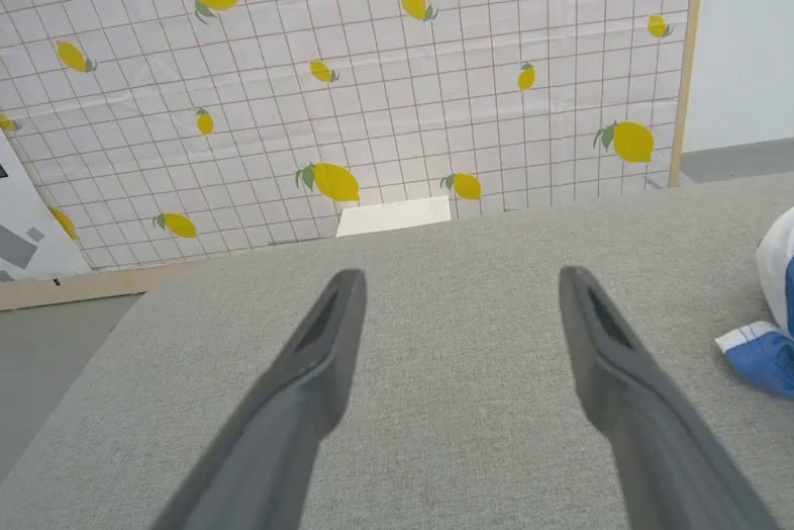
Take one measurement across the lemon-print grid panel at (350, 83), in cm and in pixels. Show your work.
True size ≈ 120.6 cm
Opposite edges: (8, 136), (686, 32)
Apparent size = √((686 - 8)² + (136 - 32)²) = 686 px
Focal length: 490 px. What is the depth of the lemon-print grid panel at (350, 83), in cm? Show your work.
Distance from the camera = focal length · true size / apparent size = 490 · 120.6 / 686 = 86.1 cm
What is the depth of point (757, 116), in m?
1.095
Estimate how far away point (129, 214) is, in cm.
94.9
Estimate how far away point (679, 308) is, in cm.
31.8
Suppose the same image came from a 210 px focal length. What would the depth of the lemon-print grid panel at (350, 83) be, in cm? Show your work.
Distance from the camera = focal length · true size / apparent size = 210 · 120.6 / 686 = 36.9 cm
